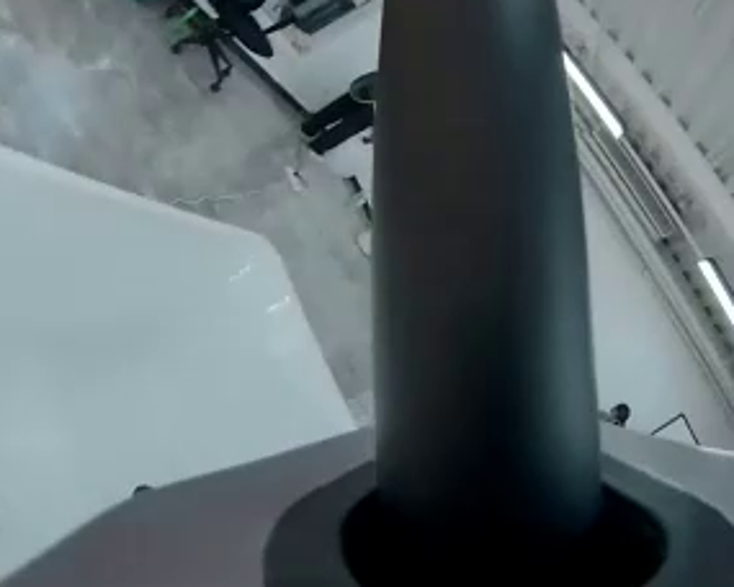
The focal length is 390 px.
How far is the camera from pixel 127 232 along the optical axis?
2.640 feet

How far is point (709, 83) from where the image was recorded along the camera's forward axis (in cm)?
153.5

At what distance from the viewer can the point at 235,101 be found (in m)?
2.846

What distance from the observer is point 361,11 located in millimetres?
3267

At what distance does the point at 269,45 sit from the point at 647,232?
379.6cm

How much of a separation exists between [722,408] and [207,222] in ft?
15.703

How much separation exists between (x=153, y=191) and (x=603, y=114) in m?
3.171

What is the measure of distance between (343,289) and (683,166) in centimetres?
278.8

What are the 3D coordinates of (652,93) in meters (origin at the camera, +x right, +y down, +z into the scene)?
(2.107, -1.496, 2.131)

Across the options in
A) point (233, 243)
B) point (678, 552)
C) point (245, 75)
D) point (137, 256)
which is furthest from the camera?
point (245, 75)

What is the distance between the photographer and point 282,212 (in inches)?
110.53

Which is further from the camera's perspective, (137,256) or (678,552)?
(137,256)

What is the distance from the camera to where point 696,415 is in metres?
3.138

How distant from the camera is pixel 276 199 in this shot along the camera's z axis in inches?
110.86

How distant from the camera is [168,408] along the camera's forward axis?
97.0cm

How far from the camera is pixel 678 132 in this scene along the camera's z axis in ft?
6.754

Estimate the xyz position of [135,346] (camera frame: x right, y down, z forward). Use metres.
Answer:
(-0.588, 0.144, 0.990)

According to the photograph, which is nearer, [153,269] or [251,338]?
[153,269]

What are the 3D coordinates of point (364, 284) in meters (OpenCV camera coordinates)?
(-0.026, -0.079, 3.552)

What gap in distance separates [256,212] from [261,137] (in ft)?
3.043

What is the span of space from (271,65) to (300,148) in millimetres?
853

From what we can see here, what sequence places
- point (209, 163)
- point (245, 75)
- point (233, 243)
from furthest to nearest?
point (245, 75) → point (209, 163) → point (233, 243)
